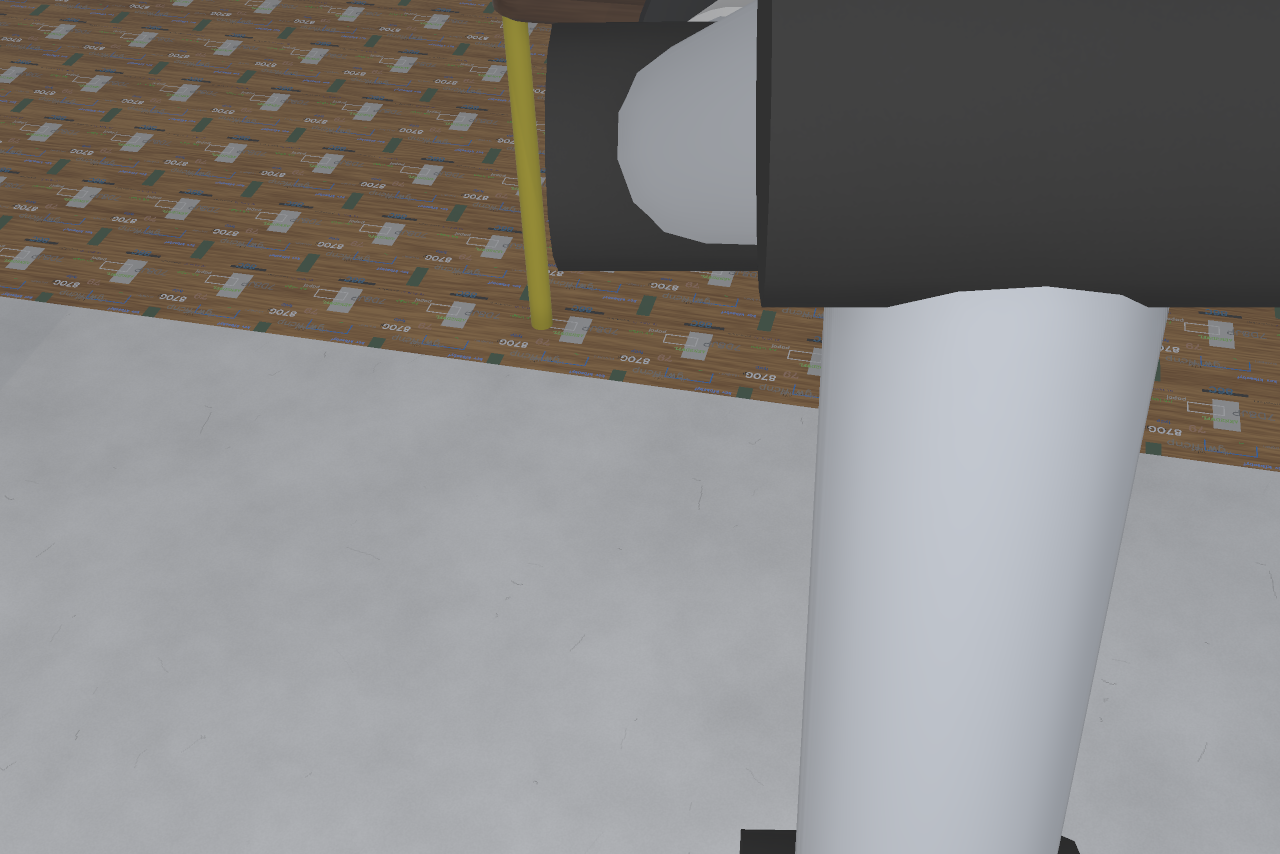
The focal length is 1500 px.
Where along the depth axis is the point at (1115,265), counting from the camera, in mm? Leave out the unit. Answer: 208
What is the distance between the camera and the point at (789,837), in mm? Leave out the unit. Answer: 353
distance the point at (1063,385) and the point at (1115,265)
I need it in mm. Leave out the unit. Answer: 24
